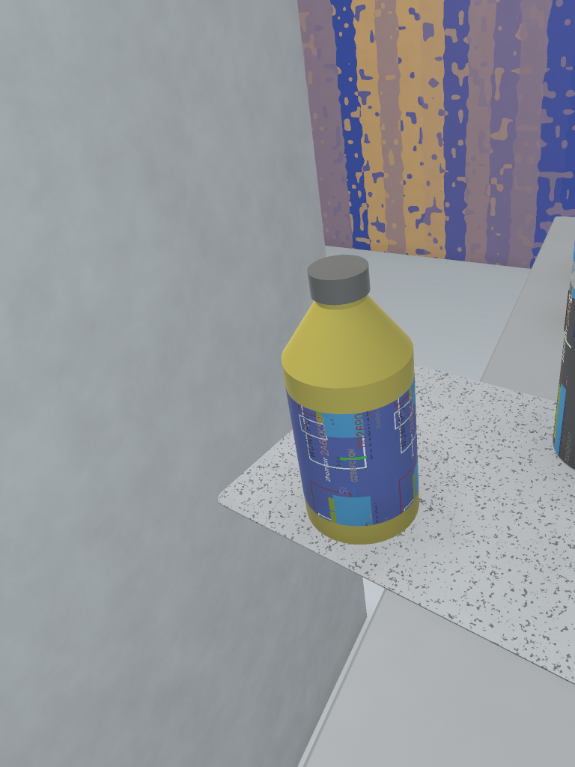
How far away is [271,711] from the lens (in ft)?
3.283

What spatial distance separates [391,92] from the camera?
8.572ft

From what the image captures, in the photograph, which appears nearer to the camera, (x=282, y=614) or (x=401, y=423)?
(x=401, y=423)

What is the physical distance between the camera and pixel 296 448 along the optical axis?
0.360 meters

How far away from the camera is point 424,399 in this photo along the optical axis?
474mm

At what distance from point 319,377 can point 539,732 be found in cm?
18.0

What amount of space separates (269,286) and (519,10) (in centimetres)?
201.5

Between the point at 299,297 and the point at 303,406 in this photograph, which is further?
the point at 299,297

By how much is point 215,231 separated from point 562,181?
2.160 m

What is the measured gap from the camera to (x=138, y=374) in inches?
23.78

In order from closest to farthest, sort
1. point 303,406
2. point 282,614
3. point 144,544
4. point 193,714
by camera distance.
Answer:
point 303,406
point 144,544
point 193,714
point 282,614

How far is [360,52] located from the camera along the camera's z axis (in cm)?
259.7

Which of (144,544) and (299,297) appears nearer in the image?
(144,544)

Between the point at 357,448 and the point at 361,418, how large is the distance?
1.9cm

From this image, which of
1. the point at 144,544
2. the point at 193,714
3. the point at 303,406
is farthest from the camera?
the point at 193,714

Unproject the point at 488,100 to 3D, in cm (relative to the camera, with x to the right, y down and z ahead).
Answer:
(76.5, -107.6, 241.8)

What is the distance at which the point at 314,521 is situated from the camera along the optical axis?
38.0 centimetres

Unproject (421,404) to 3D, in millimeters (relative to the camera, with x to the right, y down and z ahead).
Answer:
(99, 15, 470)

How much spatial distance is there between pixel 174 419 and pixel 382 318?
39.1 centimetres

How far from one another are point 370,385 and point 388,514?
0.291 ft

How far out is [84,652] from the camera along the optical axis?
59.6cm

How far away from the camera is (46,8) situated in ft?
1.499

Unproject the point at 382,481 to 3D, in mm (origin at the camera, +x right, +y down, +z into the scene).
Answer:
(51, 52, 341)
